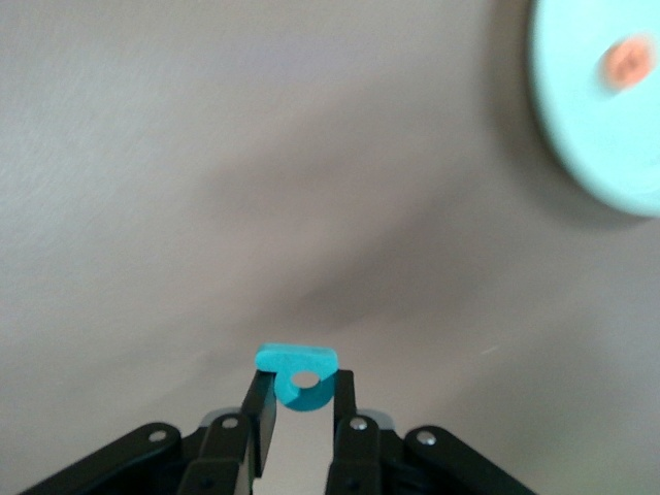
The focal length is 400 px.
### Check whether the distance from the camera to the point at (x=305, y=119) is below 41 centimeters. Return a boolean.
true

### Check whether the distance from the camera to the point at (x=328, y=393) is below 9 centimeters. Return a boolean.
false

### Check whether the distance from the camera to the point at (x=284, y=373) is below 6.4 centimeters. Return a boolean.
false

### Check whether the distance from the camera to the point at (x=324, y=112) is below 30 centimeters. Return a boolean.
true

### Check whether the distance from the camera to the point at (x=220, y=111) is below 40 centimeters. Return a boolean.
true

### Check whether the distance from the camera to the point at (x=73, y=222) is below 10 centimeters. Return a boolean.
false

